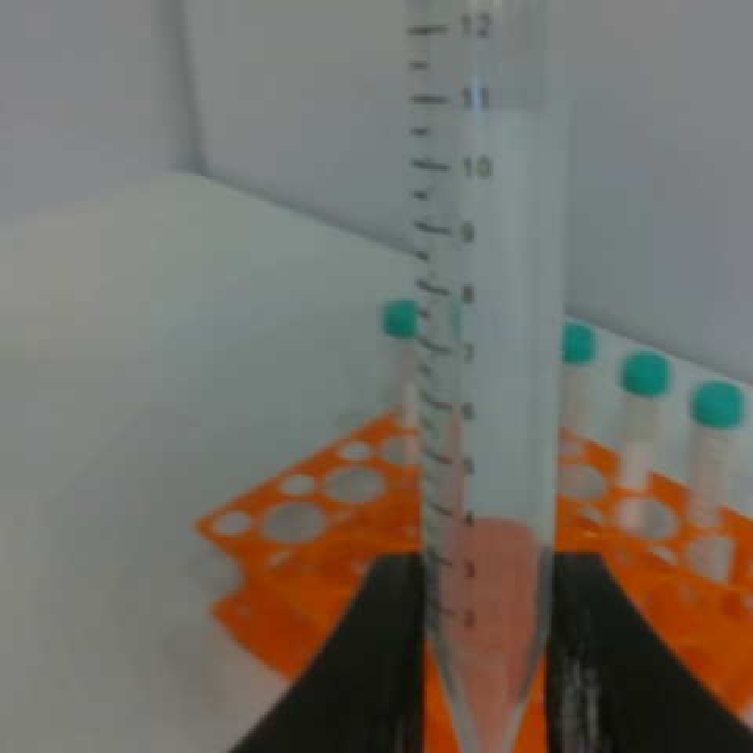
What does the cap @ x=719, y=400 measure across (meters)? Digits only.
0.023
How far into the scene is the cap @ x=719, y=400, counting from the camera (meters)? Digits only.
0.439
